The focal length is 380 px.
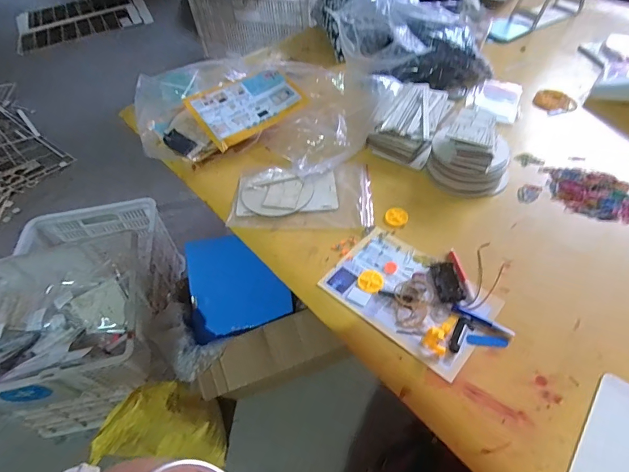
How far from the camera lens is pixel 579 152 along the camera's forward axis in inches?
26.84

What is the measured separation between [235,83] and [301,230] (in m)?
0.38

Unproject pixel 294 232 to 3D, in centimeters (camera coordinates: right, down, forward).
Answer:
(-3.2, -0.5, 60.0)

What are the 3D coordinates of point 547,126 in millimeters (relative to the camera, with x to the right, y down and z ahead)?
(448, -211, 729)

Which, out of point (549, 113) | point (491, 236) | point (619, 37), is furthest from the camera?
point (619, 37)

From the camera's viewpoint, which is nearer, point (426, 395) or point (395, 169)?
point (426, 395)

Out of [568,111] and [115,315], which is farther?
[115,315]

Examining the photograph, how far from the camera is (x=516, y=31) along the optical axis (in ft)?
3.30

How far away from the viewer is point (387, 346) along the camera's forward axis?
471 mm

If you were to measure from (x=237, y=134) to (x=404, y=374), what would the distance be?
0.52 metres

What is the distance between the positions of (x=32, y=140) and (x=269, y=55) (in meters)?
1.80

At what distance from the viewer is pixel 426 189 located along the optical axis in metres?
0.64

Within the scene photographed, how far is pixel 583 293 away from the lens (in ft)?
1.65

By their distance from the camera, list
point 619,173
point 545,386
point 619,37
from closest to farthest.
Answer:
point 545,386 < point 619,173 < point 619,37

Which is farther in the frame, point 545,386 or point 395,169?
point 395,169

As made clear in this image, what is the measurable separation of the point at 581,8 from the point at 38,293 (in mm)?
1633

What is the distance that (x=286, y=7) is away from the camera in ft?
5.47

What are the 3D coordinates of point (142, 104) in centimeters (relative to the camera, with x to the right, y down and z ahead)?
(-39.1, -29.9, 86.0)

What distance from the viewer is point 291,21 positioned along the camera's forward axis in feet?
5.61

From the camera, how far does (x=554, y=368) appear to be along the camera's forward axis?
0.44 meters

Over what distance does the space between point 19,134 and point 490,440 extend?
2.71m

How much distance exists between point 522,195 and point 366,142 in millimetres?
280

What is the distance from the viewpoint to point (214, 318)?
102.8 centimetres
